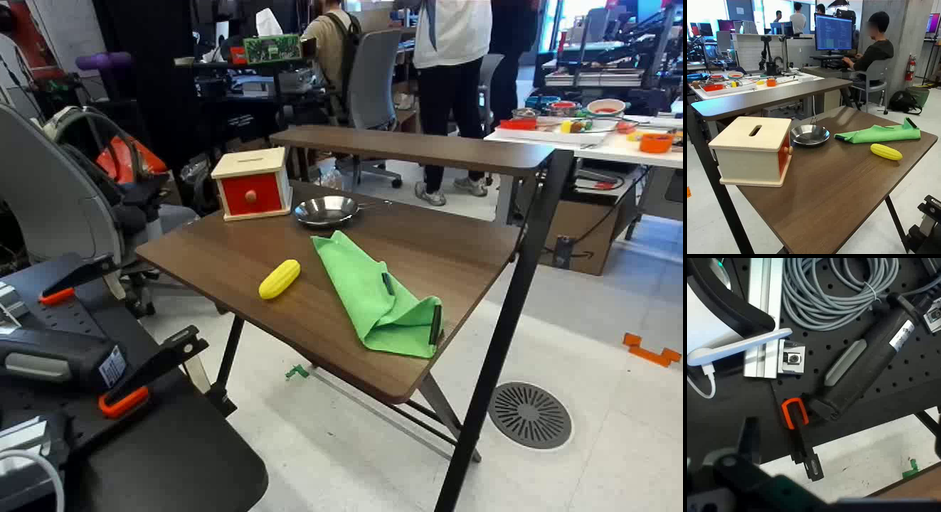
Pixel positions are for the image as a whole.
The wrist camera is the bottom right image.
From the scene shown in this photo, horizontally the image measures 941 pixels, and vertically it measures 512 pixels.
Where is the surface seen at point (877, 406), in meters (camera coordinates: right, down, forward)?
(0.092, 0.032, 0.486)

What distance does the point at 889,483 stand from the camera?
54.75 inches

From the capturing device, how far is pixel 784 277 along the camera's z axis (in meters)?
0.415

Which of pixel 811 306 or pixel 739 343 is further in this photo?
pixel 811 306

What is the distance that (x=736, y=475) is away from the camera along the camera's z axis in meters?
0.104

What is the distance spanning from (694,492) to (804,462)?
334 mm

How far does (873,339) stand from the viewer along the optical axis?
0.422 meters

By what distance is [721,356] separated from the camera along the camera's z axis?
30.6 cm

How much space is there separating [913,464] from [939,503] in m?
1.396

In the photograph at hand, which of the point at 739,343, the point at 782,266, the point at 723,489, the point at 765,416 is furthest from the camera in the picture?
the point at 765,416

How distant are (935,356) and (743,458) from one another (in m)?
0.436

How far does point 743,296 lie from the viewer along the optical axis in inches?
16.54

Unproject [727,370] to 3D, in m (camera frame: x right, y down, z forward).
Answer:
(-0.115, -0.020, 0.430)

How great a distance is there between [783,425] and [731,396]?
82 millimetres

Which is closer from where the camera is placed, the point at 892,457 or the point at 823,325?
the point at 823,325

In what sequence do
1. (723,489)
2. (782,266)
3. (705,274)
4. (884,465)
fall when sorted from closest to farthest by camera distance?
(723,489) → (705,274) → (782,266) → (884,465)

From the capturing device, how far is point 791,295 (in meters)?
0.420

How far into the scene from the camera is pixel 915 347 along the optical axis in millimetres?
484

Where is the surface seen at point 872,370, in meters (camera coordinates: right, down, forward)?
(0.073, -0.018, 0.417)

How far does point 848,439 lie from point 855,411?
2.906 feet

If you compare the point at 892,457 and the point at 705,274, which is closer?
the point at 705,274

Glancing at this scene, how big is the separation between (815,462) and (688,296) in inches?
10.36

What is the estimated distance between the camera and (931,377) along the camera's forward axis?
1.628 ft
